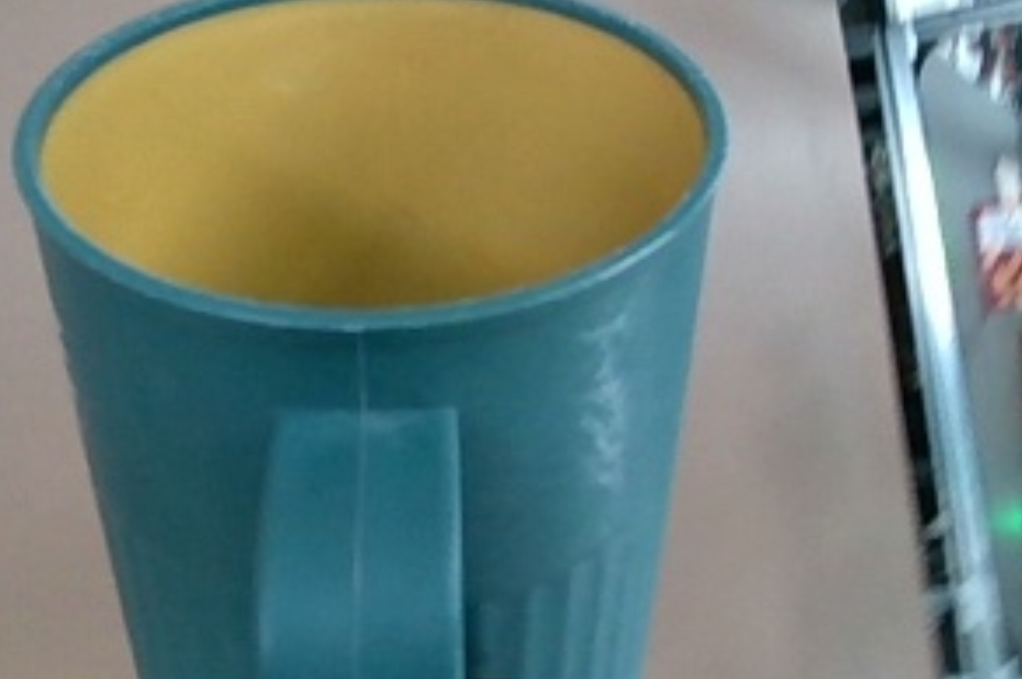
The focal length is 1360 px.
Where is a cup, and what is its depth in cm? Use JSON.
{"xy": [372, 222], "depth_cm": 19.2}
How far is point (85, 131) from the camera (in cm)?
15.8
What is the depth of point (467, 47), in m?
0.184
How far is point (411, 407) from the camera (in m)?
0.126
